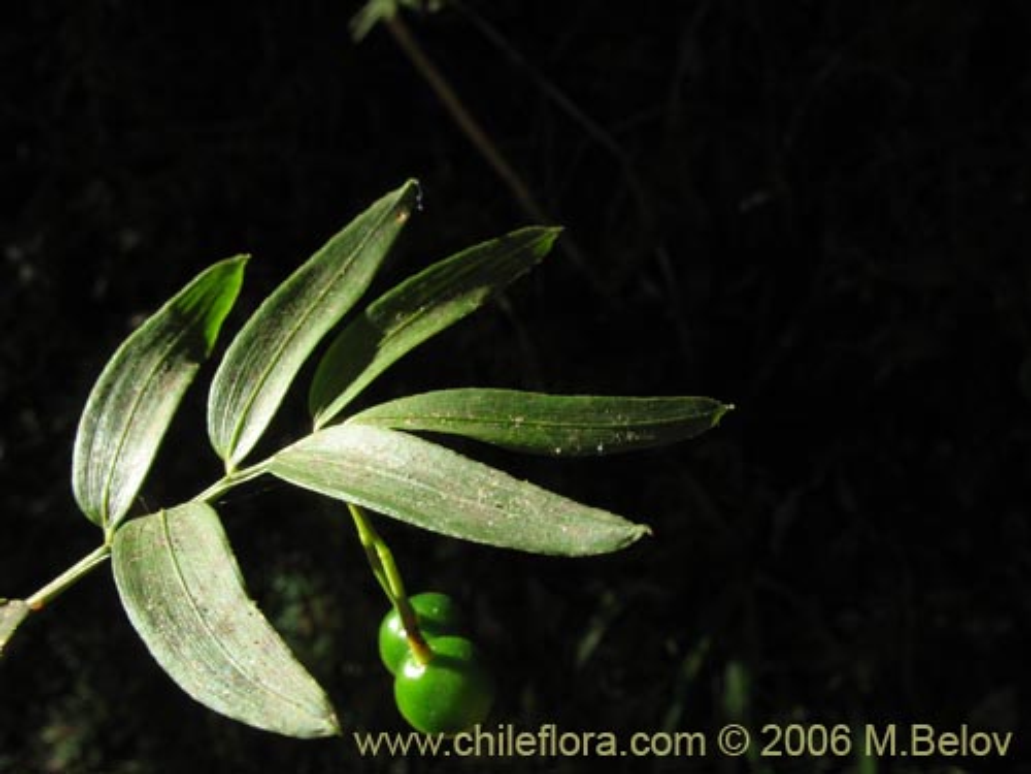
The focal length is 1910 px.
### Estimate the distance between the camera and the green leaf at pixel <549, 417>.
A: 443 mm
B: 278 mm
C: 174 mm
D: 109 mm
C

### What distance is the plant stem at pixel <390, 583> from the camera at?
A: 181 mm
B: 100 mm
A

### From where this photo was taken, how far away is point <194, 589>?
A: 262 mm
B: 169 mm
B

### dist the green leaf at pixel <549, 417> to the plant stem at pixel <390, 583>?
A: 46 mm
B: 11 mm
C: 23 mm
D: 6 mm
C

